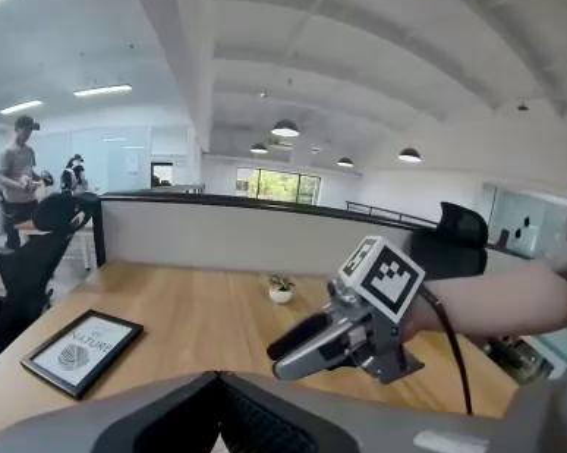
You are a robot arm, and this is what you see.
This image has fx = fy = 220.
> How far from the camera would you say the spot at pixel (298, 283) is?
81 centimetres
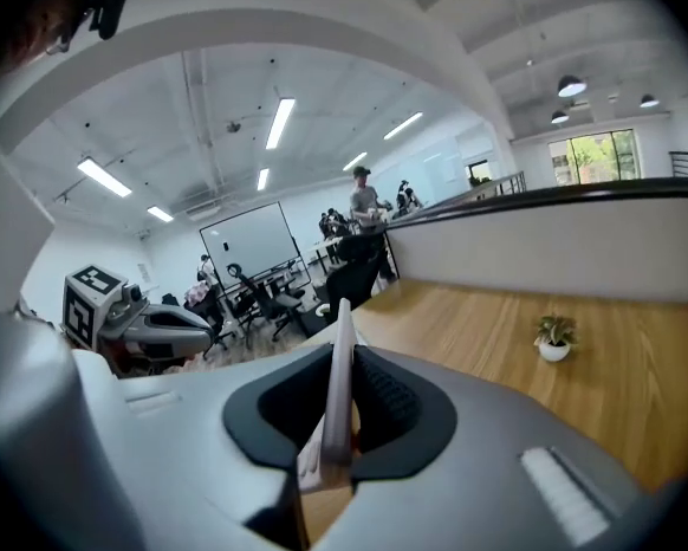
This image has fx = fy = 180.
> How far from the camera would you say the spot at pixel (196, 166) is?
297 centimetres
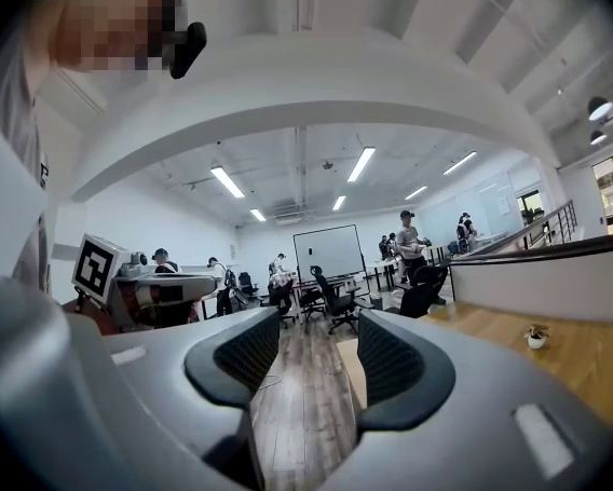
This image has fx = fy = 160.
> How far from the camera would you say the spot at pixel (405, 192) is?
559 centimetres
